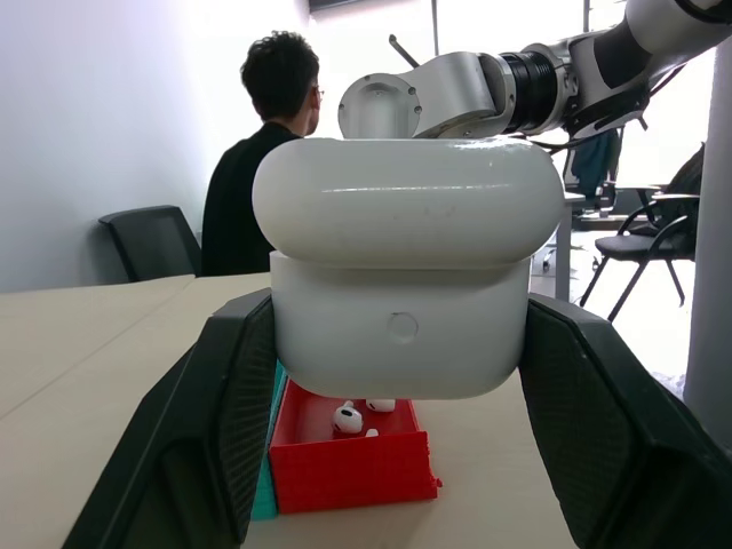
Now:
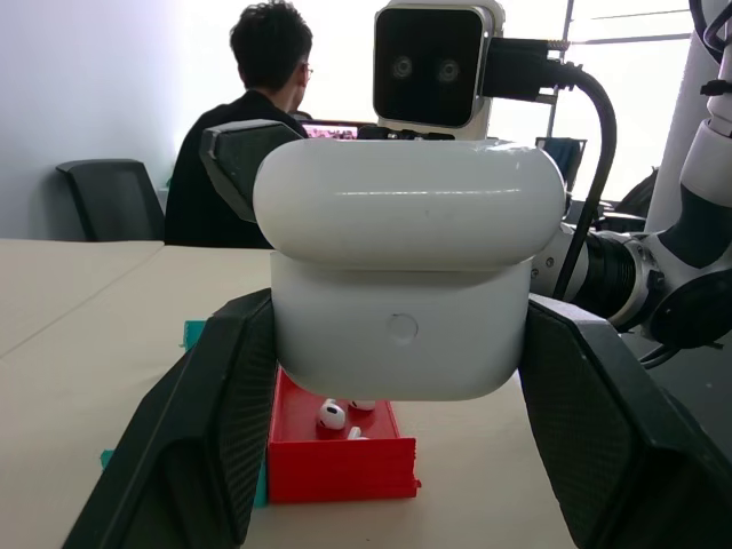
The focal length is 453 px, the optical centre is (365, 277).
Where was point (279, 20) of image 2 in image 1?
[284, 50]
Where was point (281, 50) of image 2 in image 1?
[291, 79]
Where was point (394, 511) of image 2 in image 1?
[416, 514]
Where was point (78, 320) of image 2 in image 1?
[114, 356]
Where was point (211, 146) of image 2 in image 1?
moved
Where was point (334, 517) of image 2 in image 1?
[352, 524]
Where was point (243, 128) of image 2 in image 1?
moved
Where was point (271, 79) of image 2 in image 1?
[285, 107]
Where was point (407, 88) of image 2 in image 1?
moved
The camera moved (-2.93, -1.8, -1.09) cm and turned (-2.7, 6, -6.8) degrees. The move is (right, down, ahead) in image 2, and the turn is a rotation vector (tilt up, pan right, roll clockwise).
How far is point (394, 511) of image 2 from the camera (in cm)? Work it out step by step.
Same point in image 1: (416, 514)
Lens distortion: small
Without the rotation = (416, 514) rotated by (2.7, -6, 6.8) degrees = (341, 488)
Parallax in x = 341 − 394 = -53 px
Pixels from centre = 341 − 365 = -24 px
Depth = (focal length × move right − pixels from centre × move ahead) ÷ parallax = (453 × (-2.93) − (-24) × (-1.09)) ÷ (-53) = (-1327.29 − 26.16) ÷ (-53) = -1353.45 ÷ (-53) = 25.5 cm
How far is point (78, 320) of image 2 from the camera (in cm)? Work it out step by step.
Same point in image 1: (114, 356)
Lens distortion: small
Without the rotation = (114, 356) rotated by (2.7, -6, 6.8) degrees = (43, 304)
Parallax in x = 43 − 78 = -35 px
Pixels from centre = 43 − 365 = -322 px
Depth = (focal length × move right − pixels from centre × move ahead) ÷ parallax = (453 × (-2.93) − (-322) × (-1.09)) ÷ (-35) = (-1327.29 − 350.98) ÷ (-35) = -1678.27 ÷ (-35) = 48.0 cm
